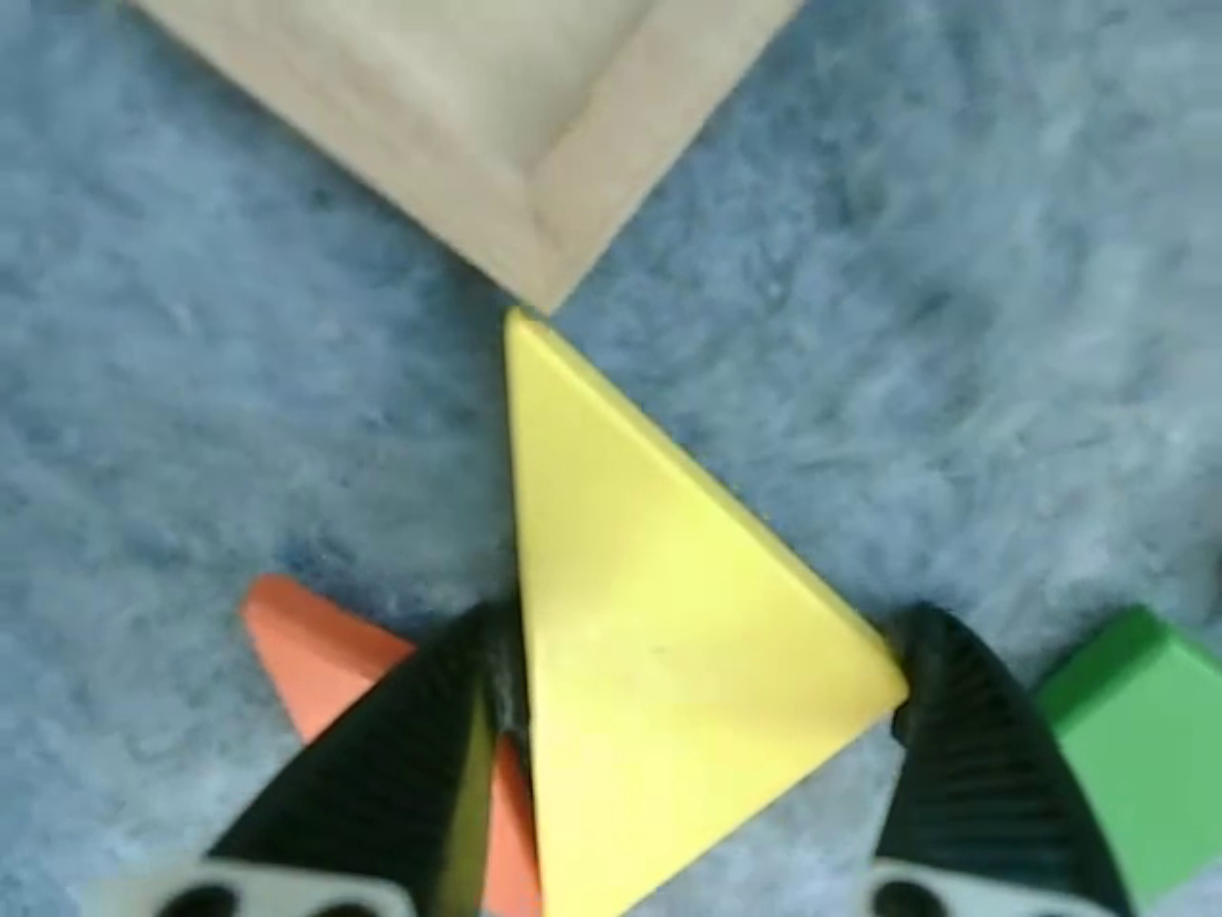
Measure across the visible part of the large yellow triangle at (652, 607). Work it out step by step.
True span ≈ 3.9 cm
Edge pixels: (526, 616), (837, 596)
Span in the image = √((837 - 526)² + (616 - 596)²) = 312 px
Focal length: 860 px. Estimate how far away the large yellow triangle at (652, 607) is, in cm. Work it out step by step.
Depth = focal length · true span / span in the image = 860 · 3.9 / 312 = 10.8 cm
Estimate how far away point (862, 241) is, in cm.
9.5
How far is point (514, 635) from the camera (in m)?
0.113
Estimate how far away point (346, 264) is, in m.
0.099
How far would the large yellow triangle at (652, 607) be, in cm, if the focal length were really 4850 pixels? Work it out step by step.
Depth = focal length · true span / span in the image = 4850 · 3.9 / 312 = 60.6 cm
